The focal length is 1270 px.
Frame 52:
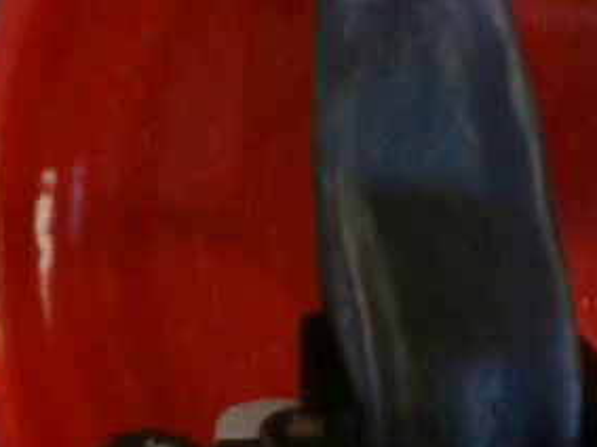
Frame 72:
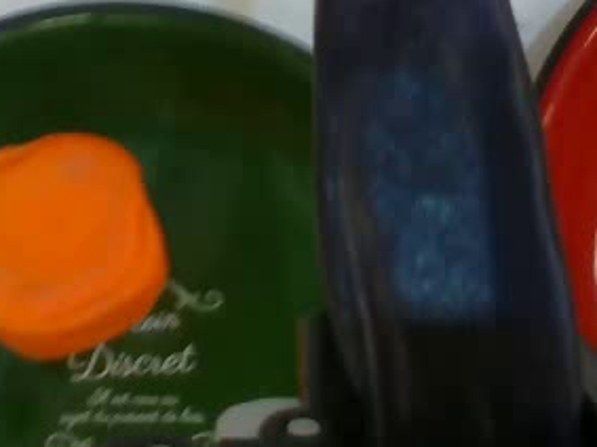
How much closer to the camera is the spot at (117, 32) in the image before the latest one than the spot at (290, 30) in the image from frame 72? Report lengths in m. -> 0.19m
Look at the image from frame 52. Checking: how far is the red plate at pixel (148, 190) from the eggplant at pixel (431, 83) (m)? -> 0.09m
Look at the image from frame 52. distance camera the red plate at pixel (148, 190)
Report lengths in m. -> 0.24m
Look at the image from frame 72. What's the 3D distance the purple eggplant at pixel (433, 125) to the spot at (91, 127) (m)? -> 0.26m
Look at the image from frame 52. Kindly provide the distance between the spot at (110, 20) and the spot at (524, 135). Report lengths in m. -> 0.09m
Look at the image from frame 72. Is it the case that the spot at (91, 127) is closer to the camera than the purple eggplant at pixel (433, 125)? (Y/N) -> N
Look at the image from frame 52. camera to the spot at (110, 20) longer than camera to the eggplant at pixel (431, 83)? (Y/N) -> Y
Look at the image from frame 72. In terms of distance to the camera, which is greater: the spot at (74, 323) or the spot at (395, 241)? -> The spot at (74, 323)
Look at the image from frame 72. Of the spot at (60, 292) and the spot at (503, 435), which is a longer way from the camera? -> The spot at (60, 292)
